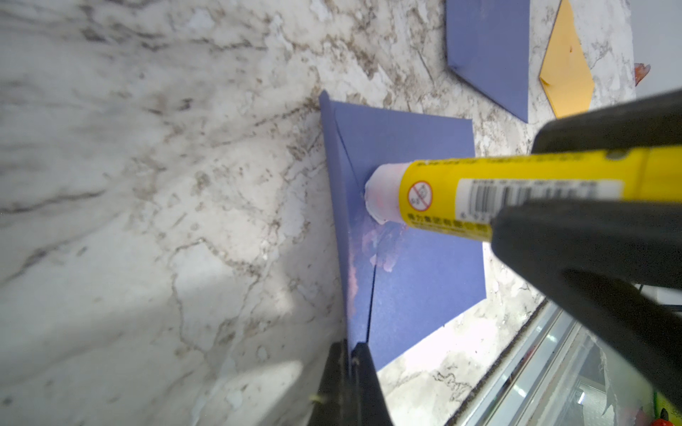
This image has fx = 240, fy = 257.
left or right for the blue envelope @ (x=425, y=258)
right
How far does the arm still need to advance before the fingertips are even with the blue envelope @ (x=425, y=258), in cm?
4
